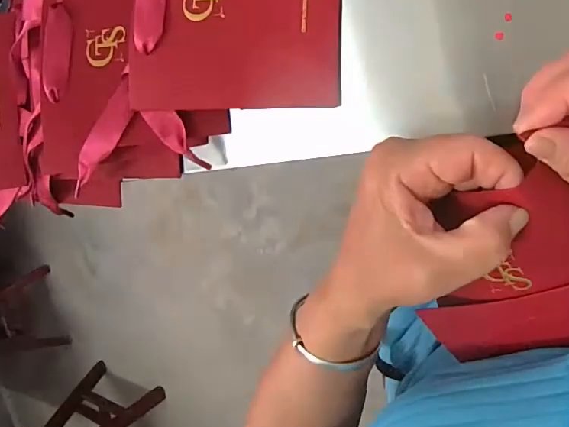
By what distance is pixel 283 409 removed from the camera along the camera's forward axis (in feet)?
1.010

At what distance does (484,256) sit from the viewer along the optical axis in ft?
0.583

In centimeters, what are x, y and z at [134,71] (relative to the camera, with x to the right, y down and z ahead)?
(-10.3, -8.5, 28.9)

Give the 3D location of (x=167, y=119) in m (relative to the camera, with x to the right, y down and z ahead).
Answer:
(-0.081, -0.059, 0.308)

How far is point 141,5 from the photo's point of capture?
0.900 ft

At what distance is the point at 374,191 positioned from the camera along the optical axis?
205 millimetres

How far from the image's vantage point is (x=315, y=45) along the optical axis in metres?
0.282

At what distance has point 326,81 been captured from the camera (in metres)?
0.287

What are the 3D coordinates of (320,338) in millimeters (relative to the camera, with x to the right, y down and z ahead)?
(17, 70, 260)

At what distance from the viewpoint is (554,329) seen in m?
0.234

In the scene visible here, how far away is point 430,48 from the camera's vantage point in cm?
26.3

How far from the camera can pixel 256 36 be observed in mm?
283
